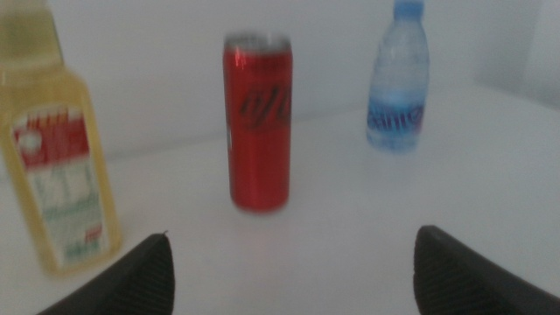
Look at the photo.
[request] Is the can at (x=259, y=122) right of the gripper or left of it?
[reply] Left.
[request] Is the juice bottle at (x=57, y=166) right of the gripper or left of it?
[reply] Left.
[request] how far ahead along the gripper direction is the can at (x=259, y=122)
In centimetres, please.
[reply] 20.7cm.
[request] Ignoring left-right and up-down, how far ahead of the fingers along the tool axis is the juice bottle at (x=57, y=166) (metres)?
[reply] 0.137m.
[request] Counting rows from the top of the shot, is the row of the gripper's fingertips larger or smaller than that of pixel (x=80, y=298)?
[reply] Smaller.
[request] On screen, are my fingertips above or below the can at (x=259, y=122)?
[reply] Below.
